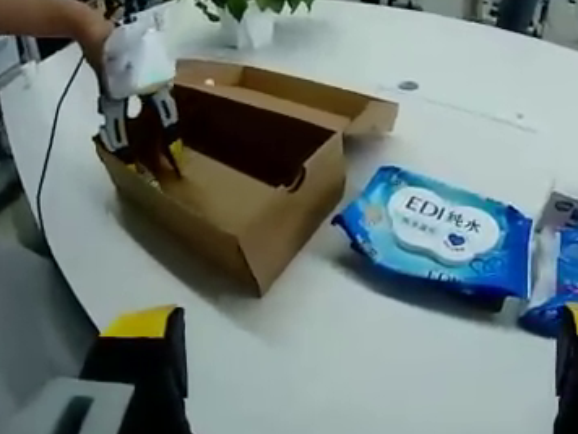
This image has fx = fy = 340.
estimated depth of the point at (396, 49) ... 69.3 cm
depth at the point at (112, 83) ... 30.5 cm
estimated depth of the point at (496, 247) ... 26.3 cm
